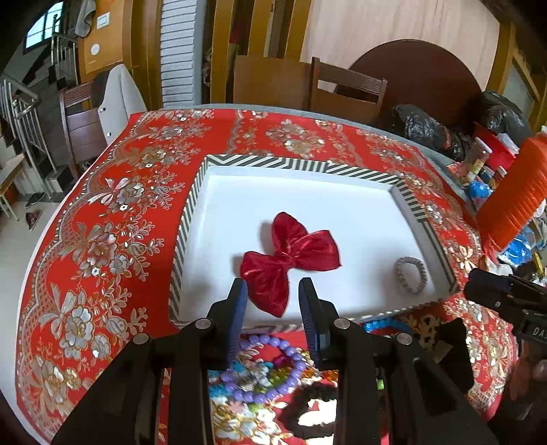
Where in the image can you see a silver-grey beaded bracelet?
(411, 276)

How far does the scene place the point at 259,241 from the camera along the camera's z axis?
0.24 meters

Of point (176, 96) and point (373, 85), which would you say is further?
point (176, 96)

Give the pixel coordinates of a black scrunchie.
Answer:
[311,411]

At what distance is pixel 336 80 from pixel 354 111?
0.18m

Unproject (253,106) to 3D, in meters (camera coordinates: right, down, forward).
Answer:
(-0.058, -0.350, 0.524)

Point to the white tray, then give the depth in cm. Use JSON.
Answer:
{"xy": [342, 212], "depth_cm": 28.6}

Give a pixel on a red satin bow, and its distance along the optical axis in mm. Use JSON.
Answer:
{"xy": [291, 262], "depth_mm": 203}

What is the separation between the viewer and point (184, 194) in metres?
0.27

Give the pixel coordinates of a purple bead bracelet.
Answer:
(270, 370)

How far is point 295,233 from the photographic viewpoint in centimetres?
21.9

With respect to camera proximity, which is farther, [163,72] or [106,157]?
[163,72]

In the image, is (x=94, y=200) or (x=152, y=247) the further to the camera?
(x=94, y=200)

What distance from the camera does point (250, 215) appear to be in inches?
10.19

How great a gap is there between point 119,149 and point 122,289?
1.093 feet

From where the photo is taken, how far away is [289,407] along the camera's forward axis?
13.2 cm

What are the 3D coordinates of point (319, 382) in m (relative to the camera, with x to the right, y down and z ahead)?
(0.040, 0.136, 0.149)

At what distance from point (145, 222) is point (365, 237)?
29.0 cm

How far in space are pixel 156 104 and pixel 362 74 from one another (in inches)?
41.58

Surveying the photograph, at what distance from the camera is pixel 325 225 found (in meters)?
0.27

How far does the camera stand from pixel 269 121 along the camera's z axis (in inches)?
18.17

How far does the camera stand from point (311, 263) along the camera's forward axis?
0.20 m
